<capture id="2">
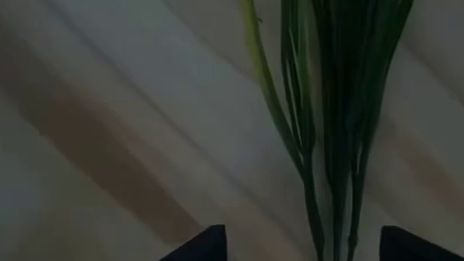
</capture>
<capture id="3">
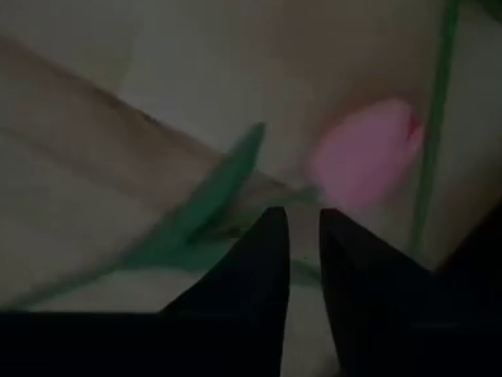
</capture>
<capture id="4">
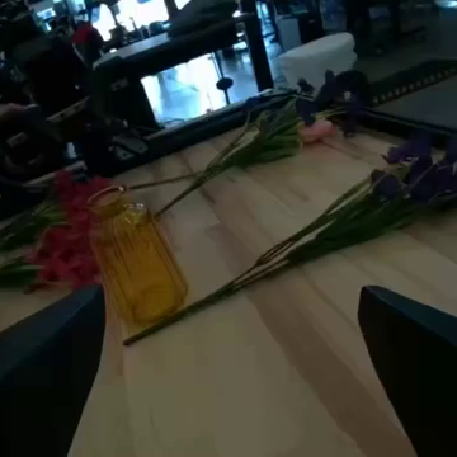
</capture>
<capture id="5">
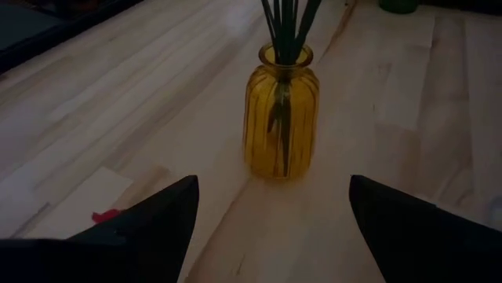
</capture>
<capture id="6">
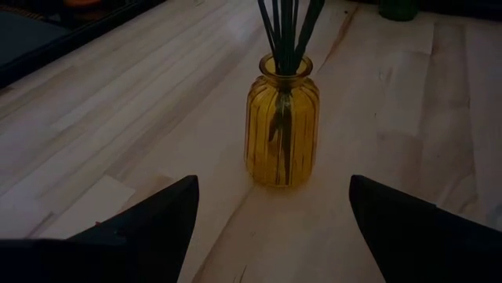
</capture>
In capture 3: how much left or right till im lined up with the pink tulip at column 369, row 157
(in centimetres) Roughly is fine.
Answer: right: 3
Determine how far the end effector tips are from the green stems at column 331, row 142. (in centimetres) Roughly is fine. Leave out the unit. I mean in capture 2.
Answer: 6
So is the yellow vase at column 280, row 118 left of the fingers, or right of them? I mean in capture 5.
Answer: right
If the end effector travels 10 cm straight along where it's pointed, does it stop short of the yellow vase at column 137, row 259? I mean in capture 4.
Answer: yes
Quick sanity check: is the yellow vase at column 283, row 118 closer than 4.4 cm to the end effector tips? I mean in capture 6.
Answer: no
